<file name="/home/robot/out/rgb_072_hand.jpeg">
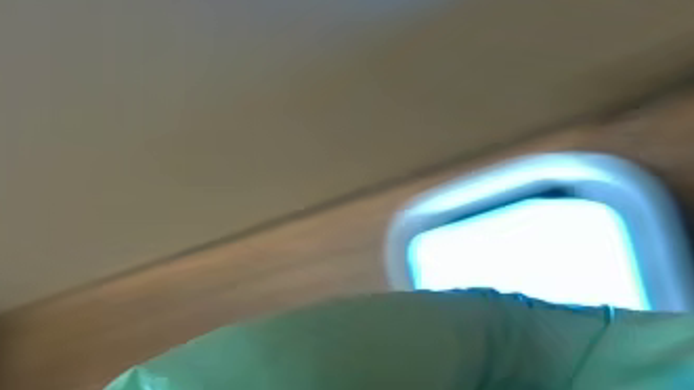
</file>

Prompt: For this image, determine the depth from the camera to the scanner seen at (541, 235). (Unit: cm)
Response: 20.9

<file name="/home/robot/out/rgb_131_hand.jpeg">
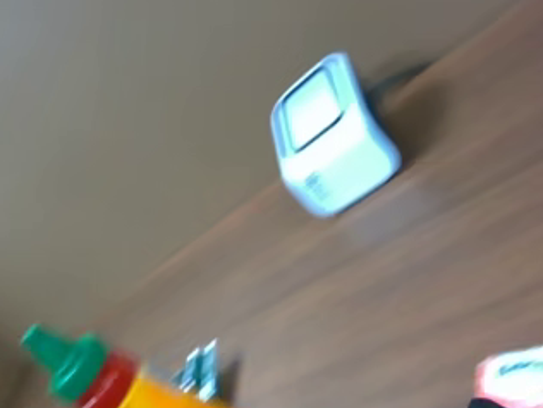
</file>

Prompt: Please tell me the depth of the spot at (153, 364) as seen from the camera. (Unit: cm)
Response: 61.7

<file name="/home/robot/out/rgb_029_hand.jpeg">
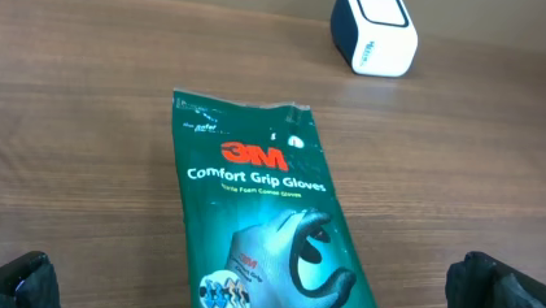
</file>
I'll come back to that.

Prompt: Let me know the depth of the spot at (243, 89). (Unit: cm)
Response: 45.7

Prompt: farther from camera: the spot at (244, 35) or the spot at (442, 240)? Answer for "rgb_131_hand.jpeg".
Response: spot at (244, 35)

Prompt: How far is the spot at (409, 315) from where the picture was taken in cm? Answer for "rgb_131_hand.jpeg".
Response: 37.3

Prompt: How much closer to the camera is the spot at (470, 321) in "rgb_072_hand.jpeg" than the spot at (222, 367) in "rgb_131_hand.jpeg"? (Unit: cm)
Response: 41.0

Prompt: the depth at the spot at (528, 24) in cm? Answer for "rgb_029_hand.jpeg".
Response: 74.8

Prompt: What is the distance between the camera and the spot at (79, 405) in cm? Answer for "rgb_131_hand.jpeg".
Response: 30.4

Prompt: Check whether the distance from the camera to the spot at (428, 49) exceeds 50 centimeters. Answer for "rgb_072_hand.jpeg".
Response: no

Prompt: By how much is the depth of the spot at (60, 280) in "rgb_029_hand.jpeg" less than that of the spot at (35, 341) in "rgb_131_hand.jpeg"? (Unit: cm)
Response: 4.6

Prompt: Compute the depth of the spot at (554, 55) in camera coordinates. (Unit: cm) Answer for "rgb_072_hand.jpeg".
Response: 25.1

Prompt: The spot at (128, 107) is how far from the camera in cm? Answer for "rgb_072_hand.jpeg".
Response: 28.7

